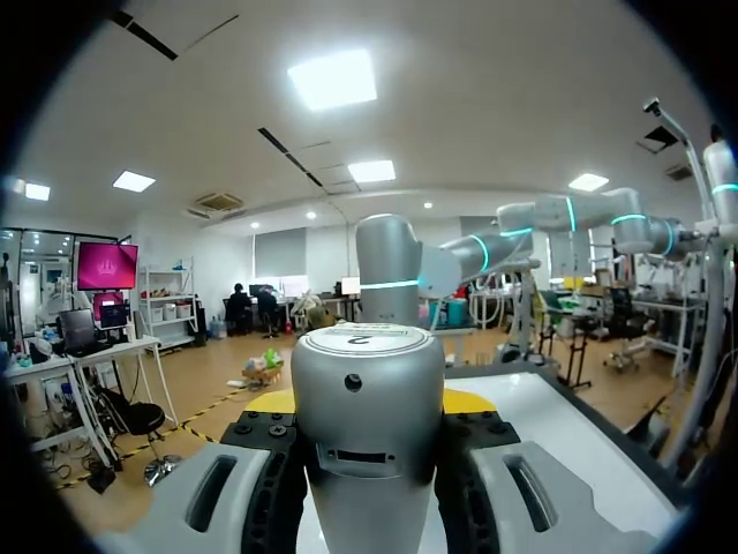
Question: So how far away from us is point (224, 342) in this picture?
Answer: 406.9cm.

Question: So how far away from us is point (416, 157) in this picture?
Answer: 280.1cm.

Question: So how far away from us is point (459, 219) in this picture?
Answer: 497.0cm.

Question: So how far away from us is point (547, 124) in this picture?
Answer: 163.1cm.

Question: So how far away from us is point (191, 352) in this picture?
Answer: 319.5cm.

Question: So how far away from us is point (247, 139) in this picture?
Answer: 194.0cm.

